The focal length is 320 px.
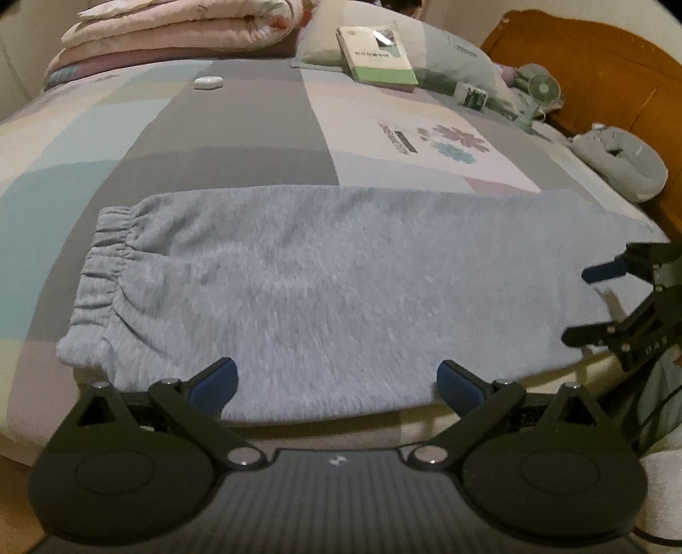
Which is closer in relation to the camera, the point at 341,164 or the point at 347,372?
the point at 347,372

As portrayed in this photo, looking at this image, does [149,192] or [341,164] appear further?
[341,164]

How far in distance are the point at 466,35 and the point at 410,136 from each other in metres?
2.30

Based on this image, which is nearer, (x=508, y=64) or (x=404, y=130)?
(x=404, y=130)

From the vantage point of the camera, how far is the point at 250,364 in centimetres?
15.2

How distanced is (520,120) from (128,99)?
0.98m

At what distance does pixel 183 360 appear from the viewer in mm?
142

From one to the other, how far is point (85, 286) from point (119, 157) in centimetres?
22.2

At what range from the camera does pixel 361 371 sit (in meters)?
0.16

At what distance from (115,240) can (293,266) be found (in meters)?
0.12

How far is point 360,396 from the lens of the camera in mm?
151

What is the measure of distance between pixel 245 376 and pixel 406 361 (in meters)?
0.09

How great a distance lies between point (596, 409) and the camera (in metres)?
0.07

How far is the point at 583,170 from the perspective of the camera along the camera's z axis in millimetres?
643

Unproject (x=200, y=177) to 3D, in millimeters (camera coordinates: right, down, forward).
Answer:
(-125, -101, 257)

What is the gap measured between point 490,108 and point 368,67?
0.41 m

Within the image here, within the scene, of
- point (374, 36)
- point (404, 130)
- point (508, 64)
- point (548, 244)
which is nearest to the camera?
point (548, 244)

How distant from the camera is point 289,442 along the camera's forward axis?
0.14 m

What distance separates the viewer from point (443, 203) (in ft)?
0.94

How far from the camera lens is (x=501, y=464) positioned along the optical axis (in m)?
0.05

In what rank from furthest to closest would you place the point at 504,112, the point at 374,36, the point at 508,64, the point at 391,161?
the point at 508,64, the point at 504,112, the point at 374,36, the point at 391,161

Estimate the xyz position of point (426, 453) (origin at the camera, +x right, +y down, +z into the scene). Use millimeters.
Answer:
(20, 36, 61)

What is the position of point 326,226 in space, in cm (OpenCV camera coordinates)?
(-0.8, -4.6, 23.3)
